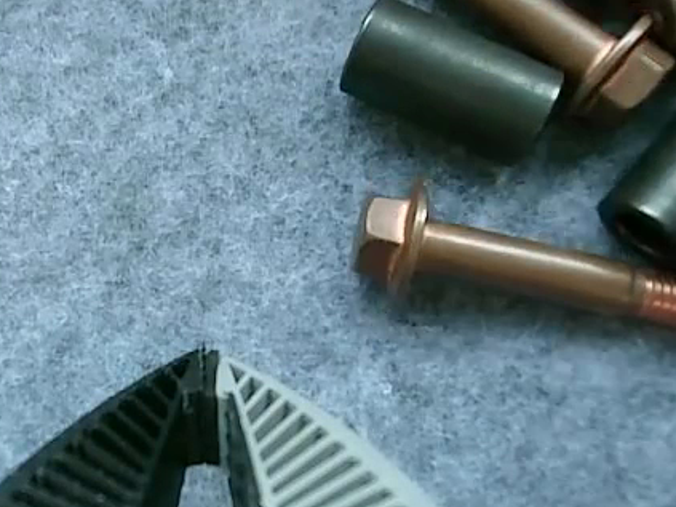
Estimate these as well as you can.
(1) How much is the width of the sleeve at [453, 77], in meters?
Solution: 0.022 m
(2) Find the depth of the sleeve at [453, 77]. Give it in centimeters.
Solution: 15.7 cm
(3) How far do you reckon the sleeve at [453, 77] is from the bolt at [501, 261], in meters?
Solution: 0.041 m
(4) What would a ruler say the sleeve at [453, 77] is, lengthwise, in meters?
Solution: 0.045 m
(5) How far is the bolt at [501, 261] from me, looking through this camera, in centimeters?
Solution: 15.9 cm
